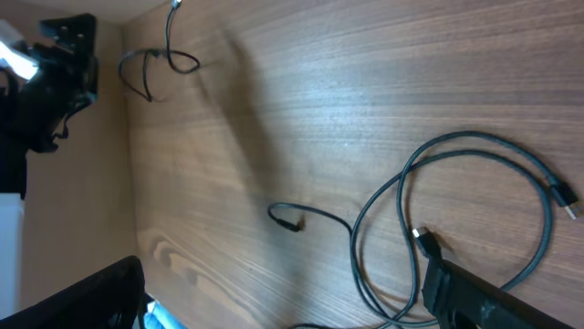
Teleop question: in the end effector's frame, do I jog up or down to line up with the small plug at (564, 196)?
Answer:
down
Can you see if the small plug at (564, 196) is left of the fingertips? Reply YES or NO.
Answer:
NO
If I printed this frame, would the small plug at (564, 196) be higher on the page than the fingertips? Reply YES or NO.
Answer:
YES
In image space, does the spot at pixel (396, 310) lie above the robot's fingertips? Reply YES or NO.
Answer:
NO
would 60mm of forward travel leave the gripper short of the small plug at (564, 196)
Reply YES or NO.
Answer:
YES
